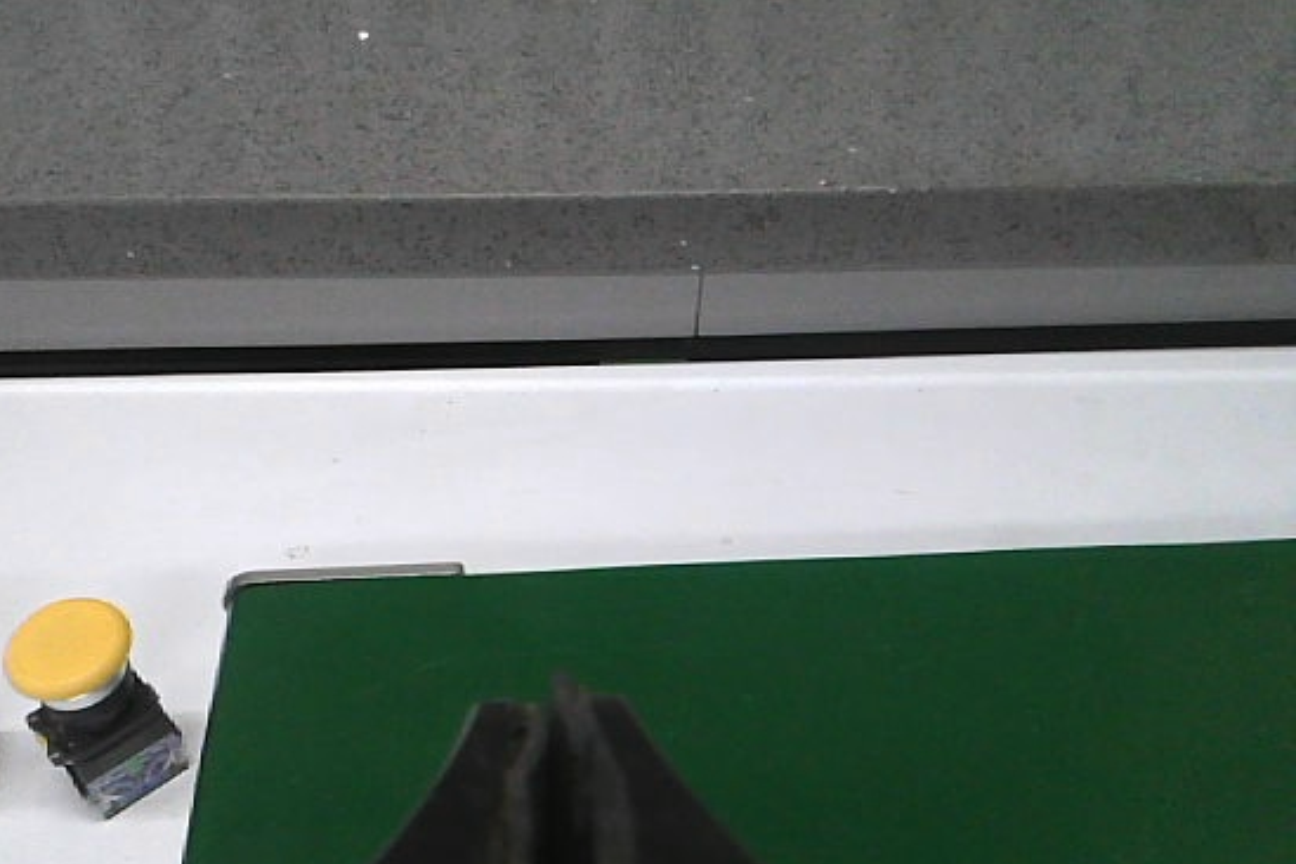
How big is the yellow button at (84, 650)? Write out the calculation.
Physical size ≈ 3.7 cm
Endpoints: (8, 650), (128, 650)
Size in pixels = 128 − 8 = 120 px
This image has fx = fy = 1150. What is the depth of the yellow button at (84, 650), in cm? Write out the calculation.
Distance from the camera = focal length × physical size / size in pixels = 1150 × 3.7 / 120 = 35.5 cm
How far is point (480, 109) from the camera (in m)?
0.542
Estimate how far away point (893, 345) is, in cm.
56.9
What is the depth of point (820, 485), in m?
0.508
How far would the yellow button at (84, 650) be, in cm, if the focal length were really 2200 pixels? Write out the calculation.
Distance from the camera = focal length × physical size / size in pixels = 2200 × 3.7 / 120 = 67.8 cm
